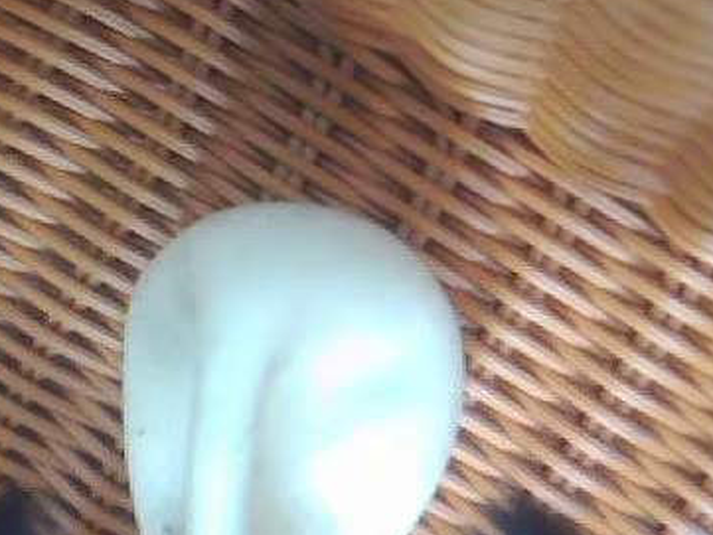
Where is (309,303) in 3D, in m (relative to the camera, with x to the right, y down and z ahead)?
(-0.007, 0.005, 0.141)

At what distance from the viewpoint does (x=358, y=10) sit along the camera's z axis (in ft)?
0.500

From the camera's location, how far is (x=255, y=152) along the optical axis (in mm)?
171

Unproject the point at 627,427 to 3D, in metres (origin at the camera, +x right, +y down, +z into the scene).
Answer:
(0.045, 0.027, 0.174)

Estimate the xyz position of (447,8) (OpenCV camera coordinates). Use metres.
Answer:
(0.012, -0.034, 0.136)

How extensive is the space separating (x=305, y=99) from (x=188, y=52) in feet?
0.070

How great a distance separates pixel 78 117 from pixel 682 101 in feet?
0.322

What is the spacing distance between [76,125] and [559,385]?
0.094 metres

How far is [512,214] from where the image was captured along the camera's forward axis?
17.0cm

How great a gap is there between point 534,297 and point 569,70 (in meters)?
0.049

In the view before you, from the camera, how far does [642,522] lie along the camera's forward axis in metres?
0.177

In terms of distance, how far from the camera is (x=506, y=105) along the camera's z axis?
0.155 m

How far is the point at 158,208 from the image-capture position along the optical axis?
0.173 meters

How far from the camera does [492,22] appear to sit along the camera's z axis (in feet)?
0.437

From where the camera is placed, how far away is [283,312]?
140 millimetres

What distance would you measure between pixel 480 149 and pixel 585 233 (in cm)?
2.2

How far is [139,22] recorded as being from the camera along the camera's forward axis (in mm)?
170
